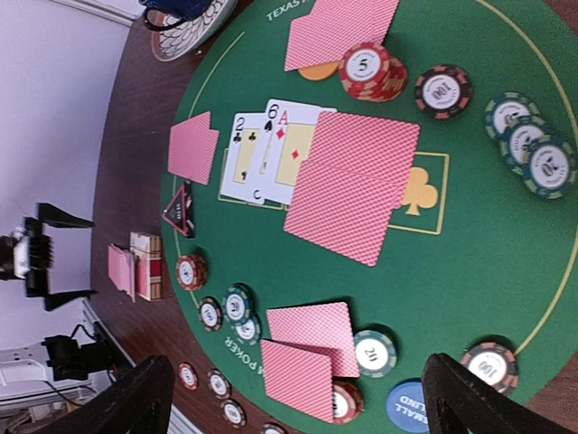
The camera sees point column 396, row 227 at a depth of 0.211 m.
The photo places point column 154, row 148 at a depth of 0.422 m.
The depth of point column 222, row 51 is 0.336 m.
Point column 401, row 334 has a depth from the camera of 0.203 m.
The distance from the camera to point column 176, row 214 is 0.355 m.
